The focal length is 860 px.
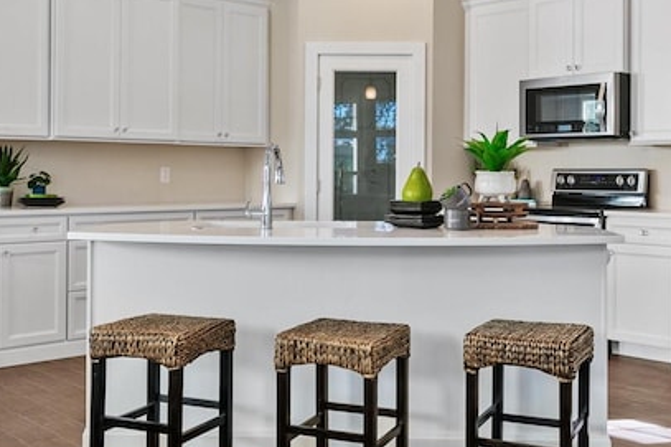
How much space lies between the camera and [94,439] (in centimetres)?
301

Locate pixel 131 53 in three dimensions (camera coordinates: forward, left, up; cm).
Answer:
(577, 137, 114)

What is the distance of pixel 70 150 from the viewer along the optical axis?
19.1 feet

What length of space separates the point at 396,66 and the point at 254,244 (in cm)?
321

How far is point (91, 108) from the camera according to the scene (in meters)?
5.60

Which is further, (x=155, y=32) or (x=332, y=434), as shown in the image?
(x=155, y=32)

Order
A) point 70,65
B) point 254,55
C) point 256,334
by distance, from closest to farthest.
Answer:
point 256,334, point 70,65, point 254,55

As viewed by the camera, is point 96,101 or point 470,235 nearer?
point 470,235

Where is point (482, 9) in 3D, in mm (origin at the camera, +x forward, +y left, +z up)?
(6233, -1073, 1567)

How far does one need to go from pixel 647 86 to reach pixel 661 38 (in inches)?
12.0

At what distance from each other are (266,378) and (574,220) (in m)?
2.77

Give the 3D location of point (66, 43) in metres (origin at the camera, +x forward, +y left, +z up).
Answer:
(5.45, 1.69, 1.13)

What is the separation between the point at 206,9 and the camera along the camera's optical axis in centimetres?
616

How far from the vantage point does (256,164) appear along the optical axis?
22.2 ft

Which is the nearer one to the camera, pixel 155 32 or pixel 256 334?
pixel 256 334

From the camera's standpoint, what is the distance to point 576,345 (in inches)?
111

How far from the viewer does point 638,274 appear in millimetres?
5173

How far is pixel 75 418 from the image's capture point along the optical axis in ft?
13.2

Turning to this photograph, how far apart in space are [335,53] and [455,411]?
346cm

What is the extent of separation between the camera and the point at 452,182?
635cm

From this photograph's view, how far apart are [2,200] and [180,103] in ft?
4.58

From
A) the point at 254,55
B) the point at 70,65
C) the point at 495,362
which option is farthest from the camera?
the point at 254,55

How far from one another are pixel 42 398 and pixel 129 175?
2.18 metres
